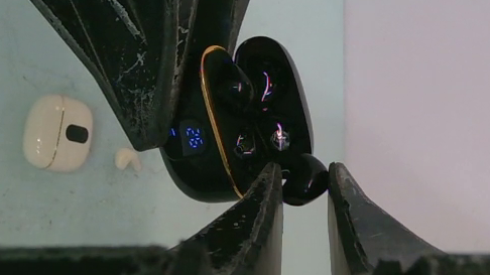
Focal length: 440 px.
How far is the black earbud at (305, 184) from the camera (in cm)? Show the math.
Real size ≈ 1.7 cm
Endpoints: (303, 205), (309, 154)
Size in the image = √((309 − 303)² + (205 − 154)²) = 51 px
Distance from the camera = focal length × real size ÷ size in the image = 440 × 1.7 ÷ 51 = 14.7 cm
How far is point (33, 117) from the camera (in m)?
0.29
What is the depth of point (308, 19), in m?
0.73
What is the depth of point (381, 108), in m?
0.81
